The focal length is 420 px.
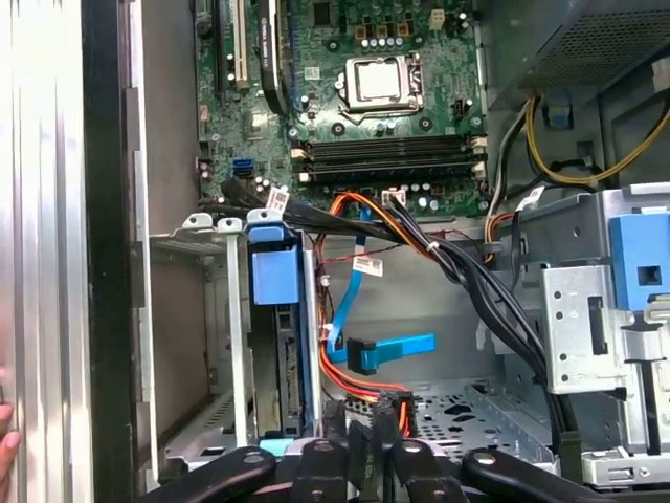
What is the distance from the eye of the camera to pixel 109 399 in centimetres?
18.8

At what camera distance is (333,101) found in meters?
0.36

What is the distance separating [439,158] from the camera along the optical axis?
348mm

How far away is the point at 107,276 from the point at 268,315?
0.254 ft

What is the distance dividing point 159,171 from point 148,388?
0.14 metres

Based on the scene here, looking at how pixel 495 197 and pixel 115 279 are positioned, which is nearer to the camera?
pixel 115 279

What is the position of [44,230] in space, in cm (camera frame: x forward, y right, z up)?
(36.9, -26.0, 2.4)

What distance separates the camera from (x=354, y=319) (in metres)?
0.36

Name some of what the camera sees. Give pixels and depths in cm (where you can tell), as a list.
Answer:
- blue data cable [392,350]
- disk [282,361]: 21.0 cm
- connector [409,399]: 20.6 cm

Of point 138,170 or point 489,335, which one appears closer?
point 138,170

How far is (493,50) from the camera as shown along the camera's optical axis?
34.6 centimetres

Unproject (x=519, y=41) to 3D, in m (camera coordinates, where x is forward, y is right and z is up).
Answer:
(0.297, 0.135, 0.156)

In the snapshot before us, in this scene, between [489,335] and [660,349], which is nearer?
[660,349]

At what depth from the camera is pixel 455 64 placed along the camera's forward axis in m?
0.36

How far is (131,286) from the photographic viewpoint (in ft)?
0.64

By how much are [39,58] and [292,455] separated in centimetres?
44.4

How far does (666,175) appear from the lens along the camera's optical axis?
0.958 ft

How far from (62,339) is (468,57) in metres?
0.43
